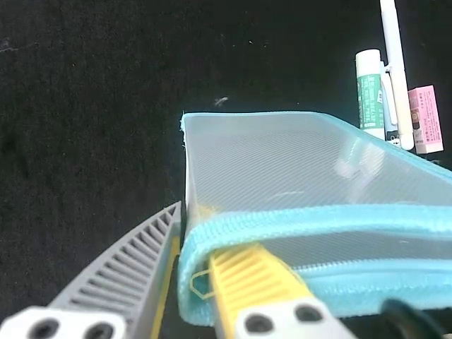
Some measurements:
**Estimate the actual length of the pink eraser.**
Around 1.9 inches

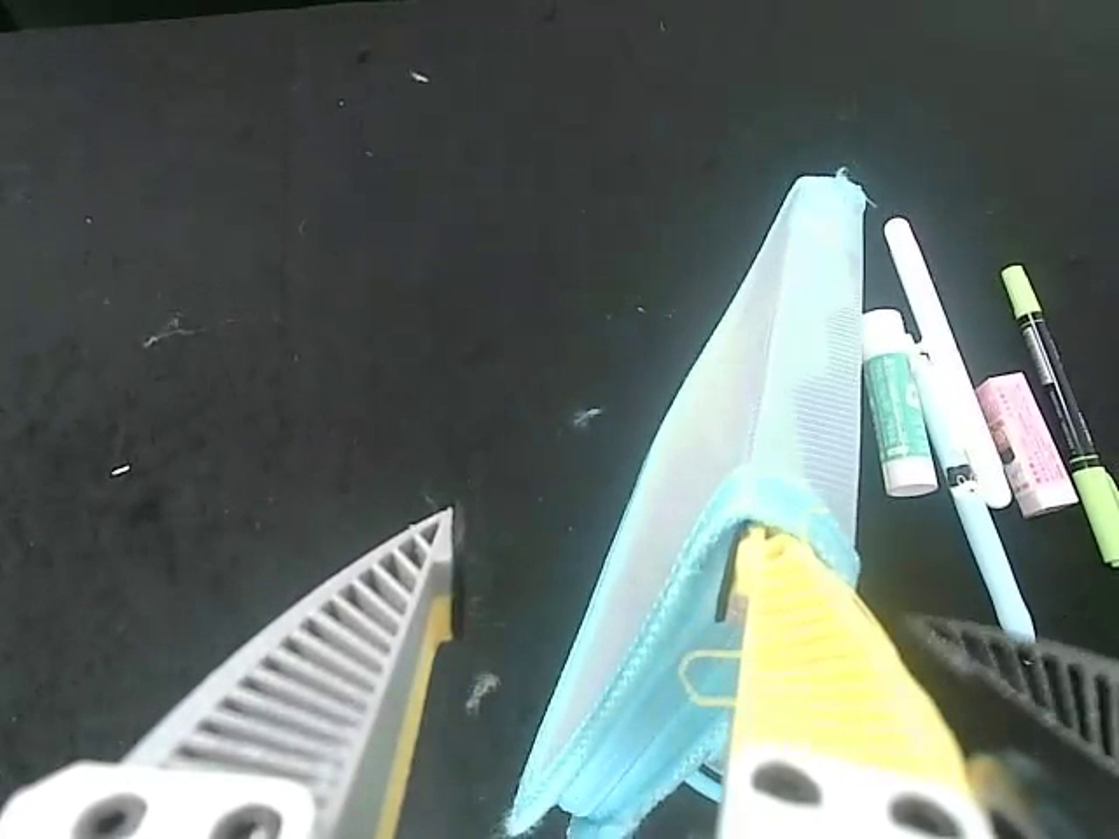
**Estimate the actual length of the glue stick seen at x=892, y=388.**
Around 2.9 inches

